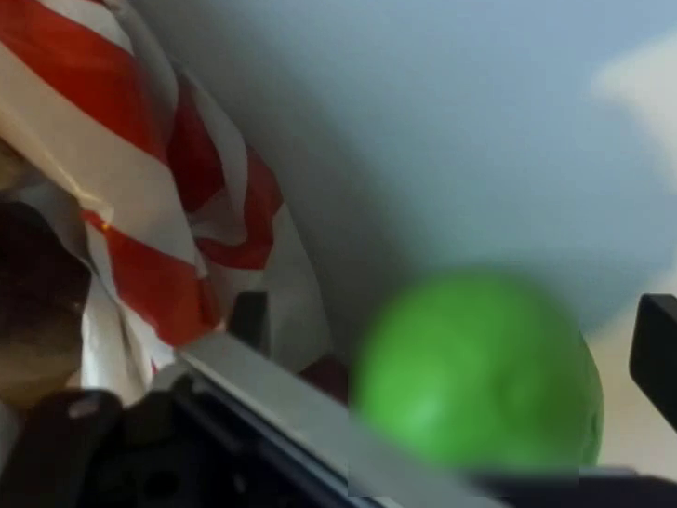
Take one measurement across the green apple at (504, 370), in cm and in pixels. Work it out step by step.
True size ≈ 7.4 cm
Endpoints: (355, 365), (599, 374)
Size in pixels = √((599 − 355)² + (374 − 365)²) = 244 px
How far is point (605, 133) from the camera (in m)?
0.217
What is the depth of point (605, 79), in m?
0.210
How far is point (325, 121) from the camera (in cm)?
22.3
